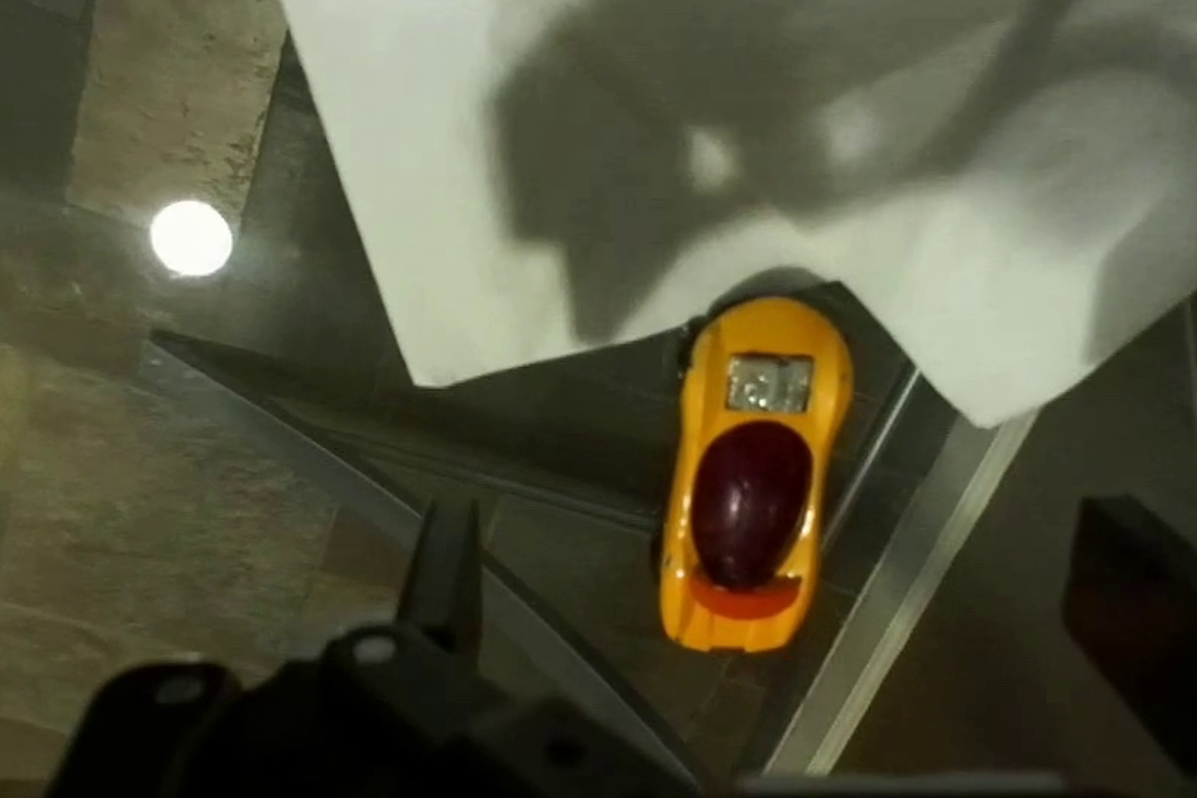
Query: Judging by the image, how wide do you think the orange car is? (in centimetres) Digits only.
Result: 2.8
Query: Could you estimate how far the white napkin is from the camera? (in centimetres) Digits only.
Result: 17.9
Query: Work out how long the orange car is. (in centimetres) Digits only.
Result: 6.9
